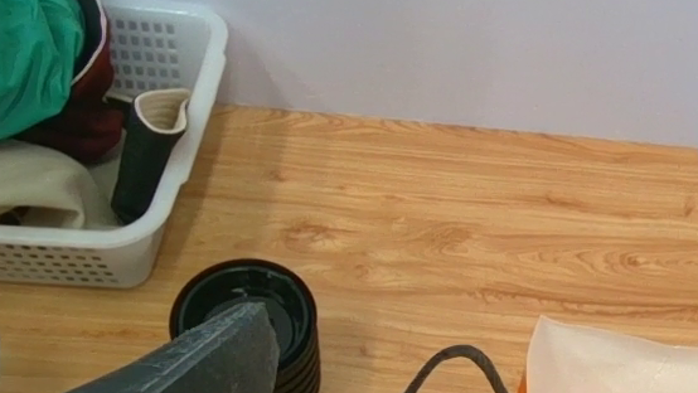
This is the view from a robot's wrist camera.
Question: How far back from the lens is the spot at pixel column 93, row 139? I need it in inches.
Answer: 26.5 in from the camera.

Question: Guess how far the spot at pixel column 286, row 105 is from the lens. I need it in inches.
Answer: About 31.4 in.

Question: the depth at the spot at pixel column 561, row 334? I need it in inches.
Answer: Depth: 12.3 in.

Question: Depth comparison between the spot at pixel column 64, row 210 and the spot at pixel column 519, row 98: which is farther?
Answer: That would be the spot at pixel column 519, row 98.

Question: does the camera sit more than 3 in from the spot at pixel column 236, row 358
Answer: yes

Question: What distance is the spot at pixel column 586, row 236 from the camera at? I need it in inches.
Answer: Depth: 27.0 in.

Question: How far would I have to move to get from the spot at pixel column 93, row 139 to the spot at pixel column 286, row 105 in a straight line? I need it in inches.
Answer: Estimated: 7.5 in.

